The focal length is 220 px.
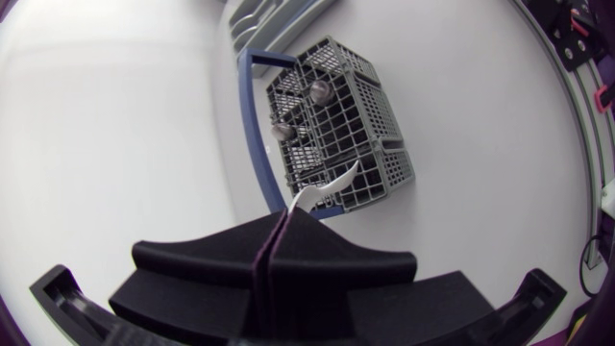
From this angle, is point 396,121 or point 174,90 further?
point 174,90

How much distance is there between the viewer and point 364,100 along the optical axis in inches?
9.97

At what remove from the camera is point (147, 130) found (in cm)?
60.2

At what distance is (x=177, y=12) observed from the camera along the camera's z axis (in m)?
0.82

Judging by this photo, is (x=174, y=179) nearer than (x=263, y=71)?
No

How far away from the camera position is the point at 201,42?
0.87 m

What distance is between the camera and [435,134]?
270mm

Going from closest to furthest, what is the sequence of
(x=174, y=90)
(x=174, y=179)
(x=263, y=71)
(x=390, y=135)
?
(x=390, y=135), (x=263, y=71), (x=174, y=179), (x=174, y=90)

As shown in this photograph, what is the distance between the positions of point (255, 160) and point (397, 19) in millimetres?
326

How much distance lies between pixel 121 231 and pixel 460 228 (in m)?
0.78

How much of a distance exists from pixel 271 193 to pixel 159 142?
0.61m

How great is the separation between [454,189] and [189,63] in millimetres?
986

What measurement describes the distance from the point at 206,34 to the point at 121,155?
0.73m

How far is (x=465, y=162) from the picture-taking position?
0.24 metres

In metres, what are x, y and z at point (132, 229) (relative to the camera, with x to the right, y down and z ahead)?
(-0.484, 0.211, 0.472)

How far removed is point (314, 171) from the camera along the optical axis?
290 mm

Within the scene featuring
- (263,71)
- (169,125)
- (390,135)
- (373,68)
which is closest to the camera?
(390,135)

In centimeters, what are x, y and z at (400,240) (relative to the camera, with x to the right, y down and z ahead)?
(16.9, 13.9, 31.4)

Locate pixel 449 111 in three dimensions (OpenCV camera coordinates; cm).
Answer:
(21.5, -6.4, 25.2)

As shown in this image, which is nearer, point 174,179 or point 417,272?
point 417,272

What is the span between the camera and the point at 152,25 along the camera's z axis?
27.64 inches

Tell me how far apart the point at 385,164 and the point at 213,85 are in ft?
2.60

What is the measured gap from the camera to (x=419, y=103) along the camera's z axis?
0.28 m
